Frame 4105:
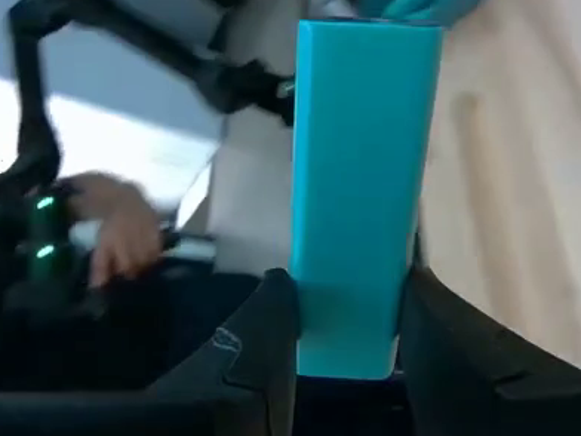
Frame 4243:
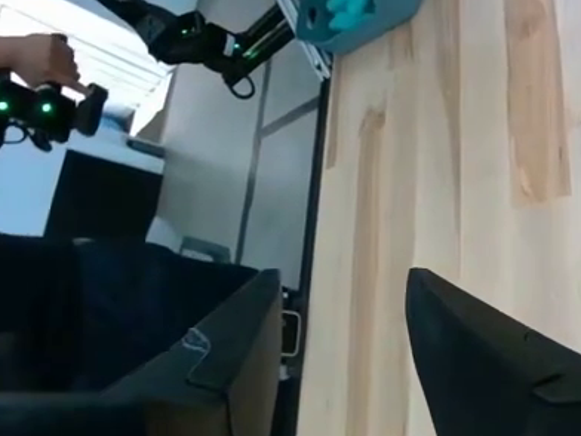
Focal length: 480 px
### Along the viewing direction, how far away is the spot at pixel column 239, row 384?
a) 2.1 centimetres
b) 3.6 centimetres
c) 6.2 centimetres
c

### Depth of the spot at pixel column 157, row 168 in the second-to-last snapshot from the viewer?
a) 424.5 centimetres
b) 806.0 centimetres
a

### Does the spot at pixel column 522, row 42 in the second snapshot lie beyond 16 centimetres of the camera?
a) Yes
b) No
a

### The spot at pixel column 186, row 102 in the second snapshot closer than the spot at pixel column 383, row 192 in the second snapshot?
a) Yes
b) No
b

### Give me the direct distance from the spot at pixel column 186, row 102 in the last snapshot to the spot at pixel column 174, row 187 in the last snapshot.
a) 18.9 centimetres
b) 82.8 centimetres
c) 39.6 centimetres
b

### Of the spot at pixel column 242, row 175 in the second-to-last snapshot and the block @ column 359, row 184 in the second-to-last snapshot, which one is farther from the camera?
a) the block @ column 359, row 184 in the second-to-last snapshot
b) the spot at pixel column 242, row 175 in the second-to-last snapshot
b

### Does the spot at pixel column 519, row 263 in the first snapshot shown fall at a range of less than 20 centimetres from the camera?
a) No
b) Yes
a

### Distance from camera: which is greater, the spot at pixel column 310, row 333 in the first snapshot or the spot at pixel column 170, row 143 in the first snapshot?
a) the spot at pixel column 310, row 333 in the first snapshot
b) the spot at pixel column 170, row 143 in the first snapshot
b

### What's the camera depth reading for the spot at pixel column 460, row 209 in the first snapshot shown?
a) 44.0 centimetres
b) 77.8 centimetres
a

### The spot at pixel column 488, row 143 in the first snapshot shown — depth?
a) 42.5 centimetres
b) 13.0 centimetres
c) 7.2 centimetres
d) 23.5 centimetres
a

